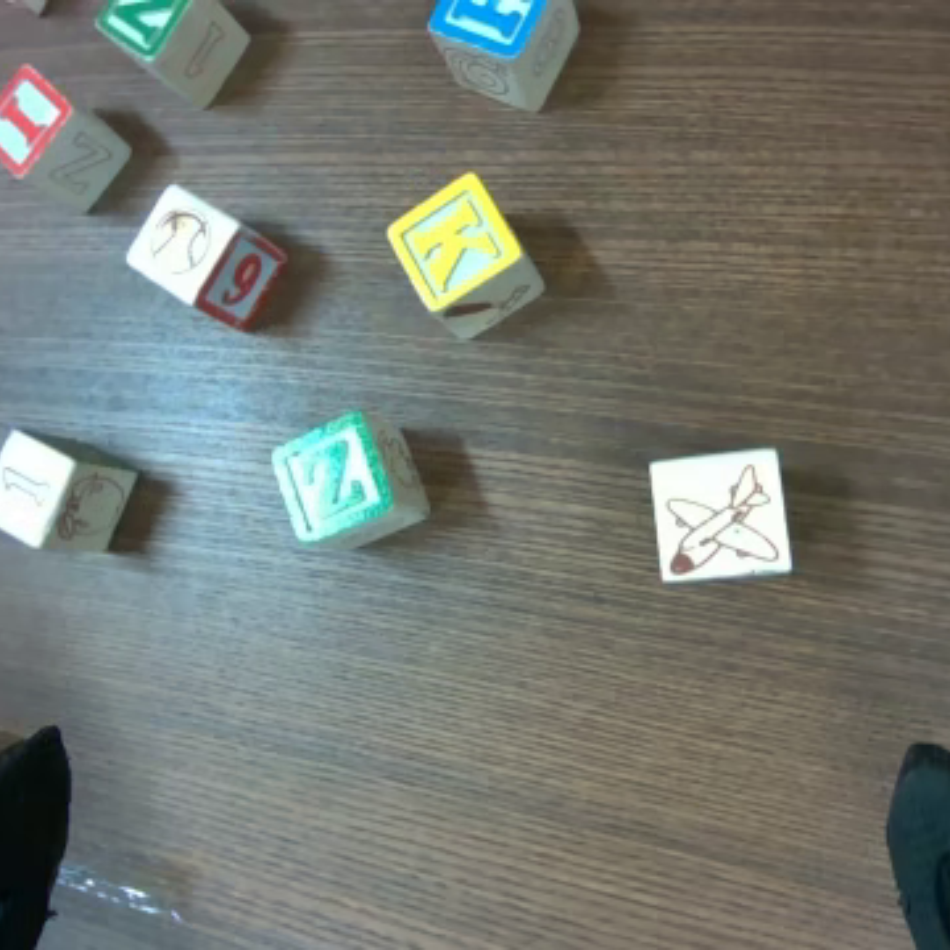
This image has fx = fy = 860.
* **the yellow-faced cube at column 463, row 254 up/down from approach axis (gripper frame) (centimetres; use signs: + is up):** 2.9
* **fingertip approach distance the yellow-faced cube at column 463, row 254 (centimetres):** 16.1
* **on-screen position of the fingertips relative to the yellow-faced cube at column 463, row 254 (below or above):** below
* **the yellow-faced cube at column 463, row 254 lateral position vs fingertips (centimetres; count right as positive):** -0.6
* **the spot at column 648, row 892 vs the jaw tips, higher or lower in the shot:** lower
